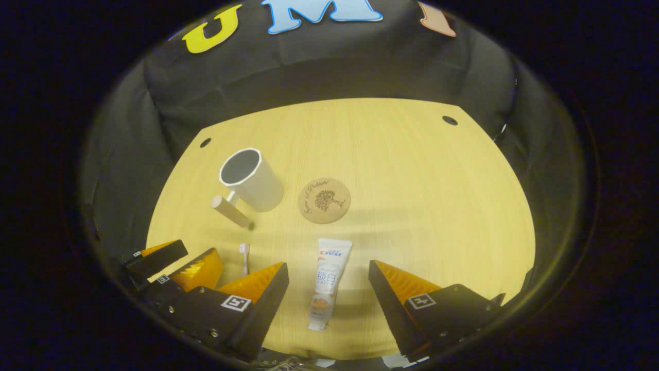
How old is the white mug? The photo can't show how old the mug is.
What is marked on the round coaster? It has a dark tree design with some lettering around it.
The white toothpaste tube located at (x=328, y=281) is less than 90mm from camera, true? no
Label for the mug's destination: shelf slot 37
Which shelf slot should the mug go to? Shelf slot 37
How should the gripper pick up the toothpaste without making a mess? Grip it gently, without squeezing hard.
